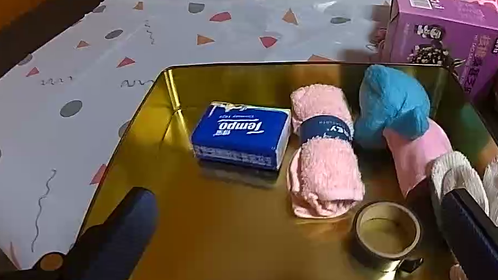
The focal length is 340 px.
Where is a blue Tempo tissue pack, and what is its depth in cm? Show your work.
Location: (242, 137)
Opposite edges: (194, 130), (287, 140)
Size in pixels = √((287 − 194)² + (140 − 130)²) = 94 px
Real size ≈ 7.6 cm
Depth = focal length × real size / size in pixels = 340 × 7.6 / 94 = 27.5 cm
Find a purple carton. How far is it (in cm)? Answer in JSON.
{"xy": [444, 37], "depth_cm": 29.0}
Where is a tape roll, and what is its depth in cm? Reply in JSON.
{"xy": [385, 235], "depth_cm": 22.3}
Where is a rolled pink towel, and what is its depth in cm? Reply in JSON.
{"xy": [322, 158], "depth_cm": 23.3}
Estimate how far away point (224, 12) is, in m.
0.51
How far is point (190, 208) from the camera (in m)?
0.24
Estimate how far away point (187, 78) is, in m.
0.31
